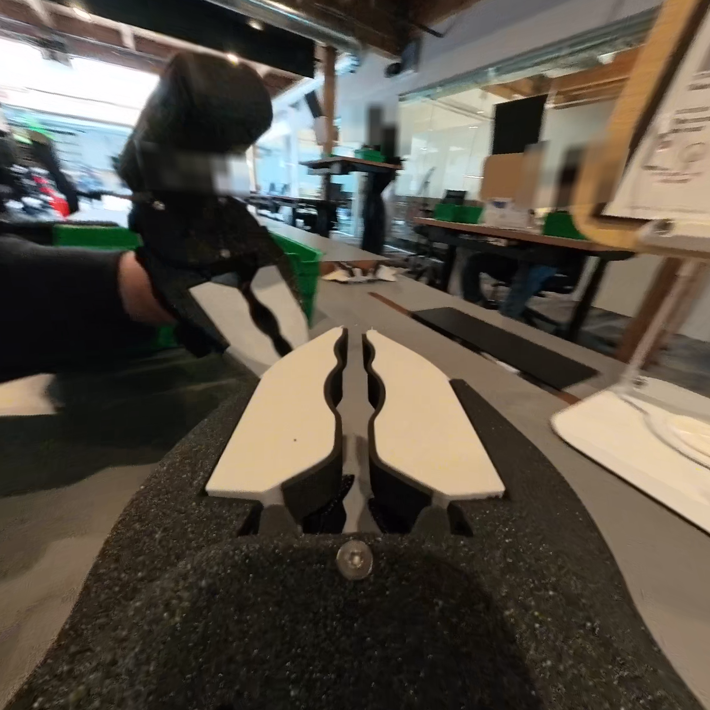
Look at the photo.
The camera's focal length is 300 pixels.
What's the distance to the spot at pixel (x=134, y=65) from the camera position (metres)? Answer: 4.784 m.
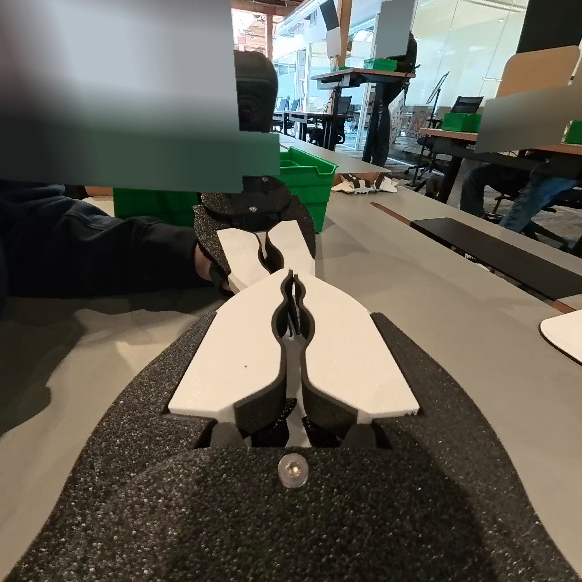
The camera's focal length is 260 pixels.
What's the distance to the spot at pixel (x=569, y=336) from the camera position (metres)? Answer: 0.241 m.
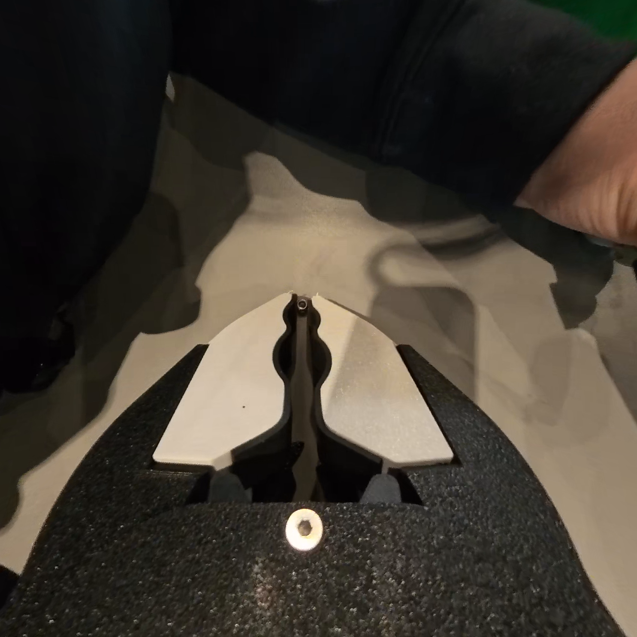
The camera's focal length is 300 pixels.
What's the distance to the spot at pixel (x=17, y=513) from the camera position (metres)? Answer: 0.122 m.
